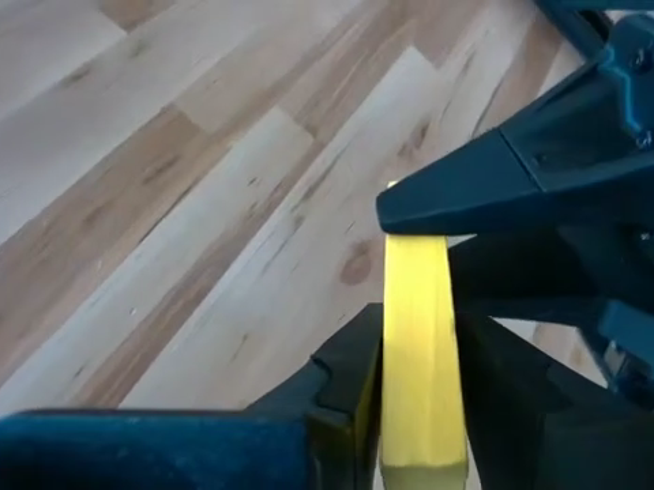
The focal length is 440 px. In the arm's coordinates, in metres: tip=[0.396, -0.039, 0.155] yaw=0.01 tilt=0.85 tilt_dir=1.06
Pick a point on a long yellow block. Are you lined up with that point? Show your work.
Long yellow block: at (424, 441)
Going straight down, the gripper lands at: (256, 376)
Error right in the image ≈ -0.015 m (measured in the arm's xy plane; from this camera angle, the point appears right of the landing spot)
Error up in the image ≈ -0.025 m
Image right, in the arm's axes = (cos(yaw), sin(yaw)) = (cos(0.01), sin(0.01)) = (1.000, 0.010)
Image up, in the arm's axes = (-sin(yaw), cos(yaw)) = (-0.010, 1.000)
Move = error right × image right + error up × image up = -0.015 × (1.000, 0.010) + (-0.025) × (-0.010, 1.000) = (-0.015, -0.025) m
New position = tip + move = (0.396, -0.039) + (-0.015, -0.025) = (0.381, -0.064) m
Distance to move = √((-0.015)² + (-0.025)²) = 0.029 m
Lined up (within 0.02 m)? 0.029 ≥ 0.02, so no
